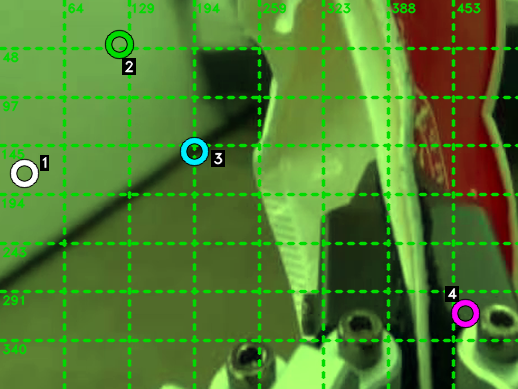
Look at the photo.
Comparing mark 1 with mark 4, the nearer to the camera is mark 4.
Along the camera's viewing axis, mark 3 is 2.65 metres out.
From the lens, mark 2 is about 2.45 metres away.
